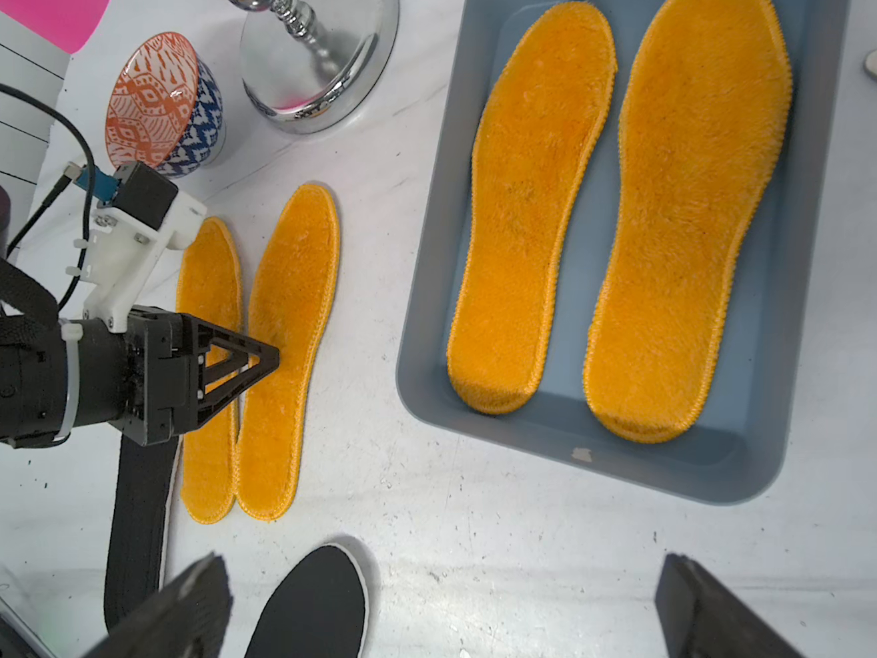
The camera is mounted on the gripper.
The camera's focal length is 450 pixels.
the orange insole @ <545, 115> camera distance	27.2cm.
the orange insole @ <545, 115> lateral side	Right.
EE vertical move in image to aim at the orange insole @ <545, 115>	Up.
